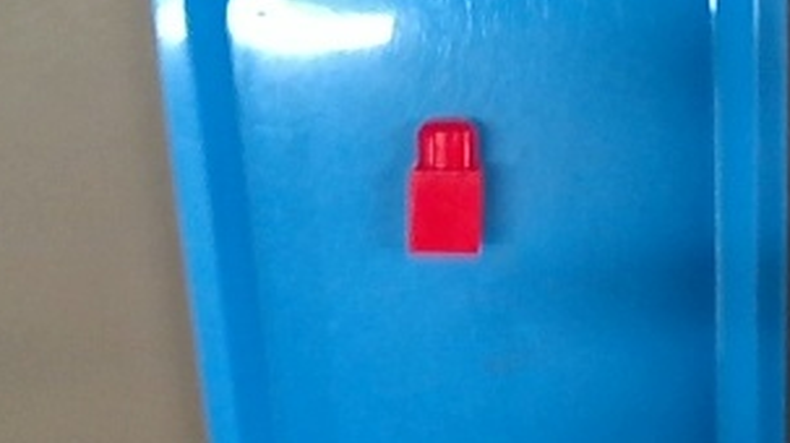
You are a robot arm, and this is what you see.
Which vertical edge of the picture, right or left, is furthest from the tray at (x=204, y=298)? right
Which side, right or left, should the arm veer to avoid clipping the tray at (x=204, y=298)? right
